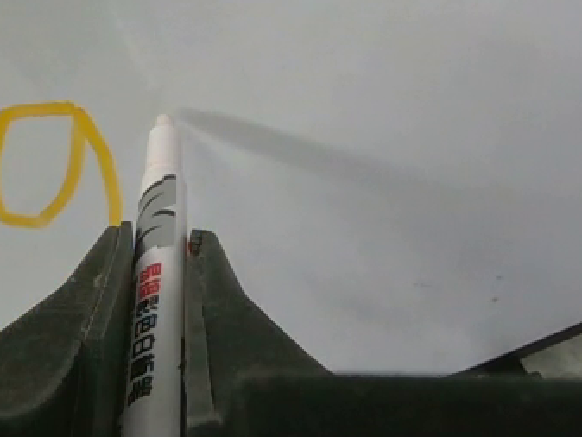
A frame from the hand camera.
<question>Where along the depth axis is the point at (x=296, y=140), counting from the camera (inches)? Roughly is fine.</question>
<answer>About 8 in</answer>
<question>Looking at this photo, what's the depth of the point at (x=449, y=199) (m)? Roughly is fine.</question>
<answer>About 0.24 m</answer>
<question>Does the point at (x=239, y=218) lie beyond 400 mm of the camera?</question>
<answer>Nope</answer>
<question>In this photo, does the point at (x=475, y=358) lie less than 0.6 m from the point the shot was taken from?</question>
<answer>Yep</answer>
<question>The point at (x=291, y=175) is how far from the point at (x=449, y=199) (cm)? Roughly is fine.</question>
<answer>About 5 cm</answer>
